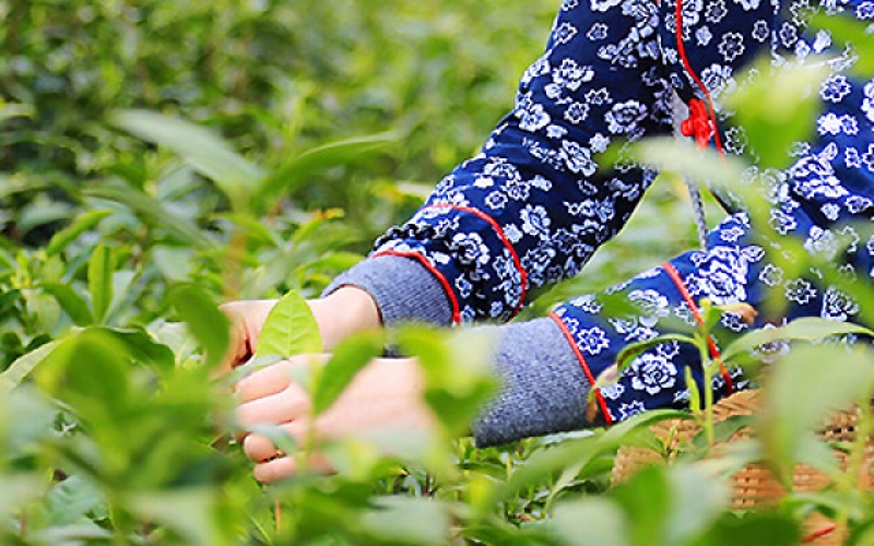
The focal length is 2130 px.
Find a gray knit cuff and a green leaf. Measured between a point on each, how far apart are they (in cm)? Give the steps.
Gray knit cuff: pixel (533, 385), depth ≈ 156.6 cm
Green leaf: pixel (195, 150), depth ≈ 104.7 cm
Gap across the image ≈ 23.7 cm
Depth gap = 156.6 - 104.7 = 51.9 cm
Straight-line distance = sqrt(gap across the image^2 + depth gap^2) = sqrt(23.7^2 + 51.9^2) = 57.1 cm
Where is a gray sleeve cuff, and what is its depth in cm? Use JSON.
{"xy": [399, 290], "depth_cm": 181.3}
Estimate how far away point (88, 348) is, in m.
0.995
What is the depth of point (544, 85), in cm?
199.8
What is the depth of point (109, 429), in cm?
99.5
